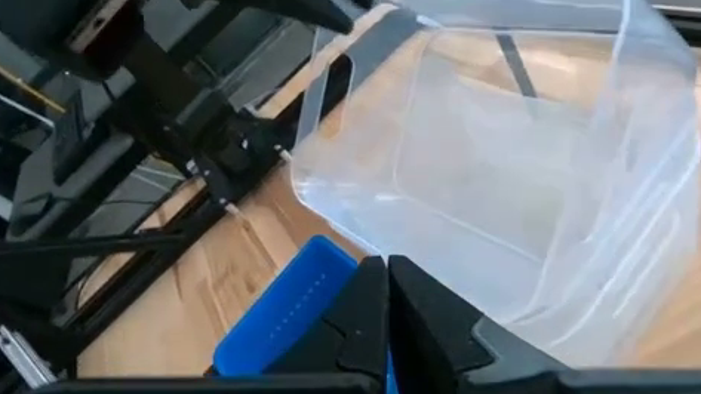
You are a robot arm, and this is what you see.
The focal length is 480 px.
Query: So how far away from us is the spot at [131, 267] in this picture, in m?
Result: Somewhere near 0.719 m.
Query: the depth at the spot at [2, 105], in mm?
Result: About 3124 mm.
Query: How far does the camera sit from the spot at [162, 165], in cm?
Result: About 98.3 cm from the camera.
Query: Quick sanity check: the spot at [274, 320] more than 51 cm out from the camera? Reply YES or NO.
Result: NO
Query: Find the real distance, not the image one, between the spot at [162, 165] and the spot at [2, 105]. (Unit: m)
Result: My estimate is 2.931 m.
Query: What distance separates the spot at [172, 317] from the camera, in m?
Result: That's 0.609 m.
